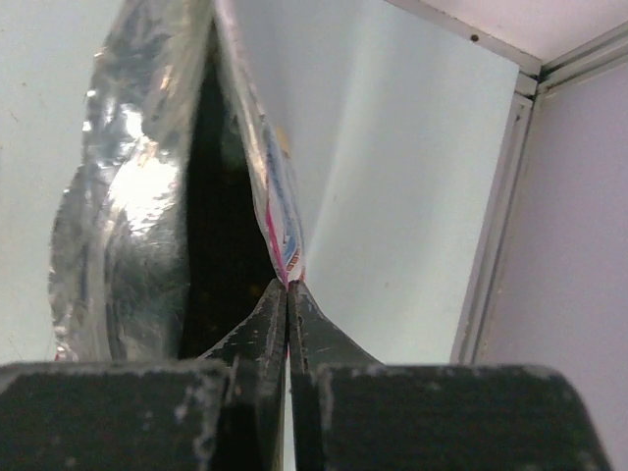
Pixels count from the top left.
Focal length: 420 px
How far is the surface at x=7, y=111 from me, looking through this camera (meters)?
0.384 meters
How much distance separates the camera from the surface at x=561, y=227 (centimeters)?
52.9 centimeters
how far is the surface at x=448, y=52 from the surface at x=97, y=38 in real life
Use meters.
0.408 meters
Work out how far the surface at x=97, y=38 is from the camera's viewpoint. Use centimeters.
41.1 centimeters
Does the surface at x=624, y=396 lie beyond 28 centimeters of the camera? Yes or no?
yes
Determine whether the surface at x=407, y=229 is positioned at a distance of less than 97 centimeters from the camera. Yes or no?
yes
